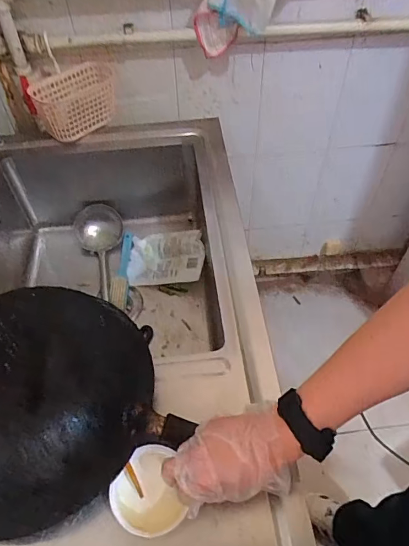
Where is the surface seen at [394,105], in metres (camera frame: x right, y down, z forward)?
(0.483, -0.426, 1.078)

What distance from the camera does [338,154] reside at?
1.177m

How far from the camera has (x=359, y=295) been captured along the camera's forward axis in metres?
1.582

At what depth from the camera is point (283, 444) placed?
423 mm

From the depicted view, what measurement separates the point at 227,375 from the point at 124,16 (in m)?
0.712

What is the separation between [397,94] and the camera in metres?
1.050

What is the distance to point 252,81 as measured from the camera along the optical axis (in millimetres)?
989

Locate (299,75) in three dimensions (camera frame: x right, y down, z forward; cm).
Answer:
(22.3, -46.5, 100.1)

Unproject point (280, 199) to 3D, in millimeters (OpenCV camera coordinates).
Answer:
(234, -227, 1310)

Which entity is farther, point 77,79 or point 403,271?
point 403,271

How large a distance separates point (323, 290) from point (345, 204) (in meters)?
0.378

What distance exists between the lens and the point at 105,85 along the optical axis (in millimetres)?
904

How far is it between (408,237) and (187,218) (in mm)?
791

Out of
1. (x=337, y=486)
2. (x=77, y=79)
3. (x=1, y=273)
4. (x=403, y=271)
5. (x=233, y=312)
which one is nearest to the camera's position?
(x=233, y=312)

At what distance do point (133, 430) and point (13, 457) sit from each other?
5.07 inches

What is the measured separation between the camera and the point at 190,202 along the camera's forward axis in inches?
41.60

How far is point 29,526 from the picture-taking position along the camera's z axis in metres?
0.459

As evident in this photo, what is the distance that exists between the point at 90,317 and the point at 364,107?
0.892m

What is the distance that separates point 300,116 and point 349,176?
0.265m

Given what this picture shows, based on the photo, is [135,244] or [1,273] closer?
[1,273]

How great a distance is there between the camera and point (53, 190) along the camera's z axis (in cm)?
98.7

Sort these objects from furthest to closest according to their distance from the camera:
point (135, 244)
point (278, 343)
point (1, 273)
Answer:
point (278, 343) > point (135, 244) > point (1, 273)
